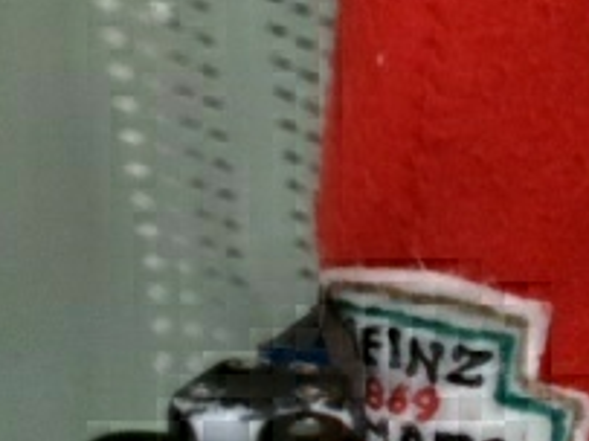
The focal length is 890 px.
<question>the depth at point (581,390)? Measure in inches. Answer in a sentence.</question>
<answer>The camera sees point (581,390) at a depth of 6 in.</answer>
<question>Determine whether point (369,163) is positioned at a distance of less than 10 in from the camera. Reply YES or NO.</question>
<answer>YES</answer>
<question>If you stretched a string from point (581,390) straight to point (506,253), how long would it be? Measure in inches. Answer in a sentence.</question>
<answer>From point (581,390) to point (506,253) it is 1 in.</answer>
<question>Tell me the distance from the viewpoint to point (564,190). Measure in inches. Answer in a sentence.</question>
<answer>The image puts point (564,190) at a depth of 6 in.</answer>
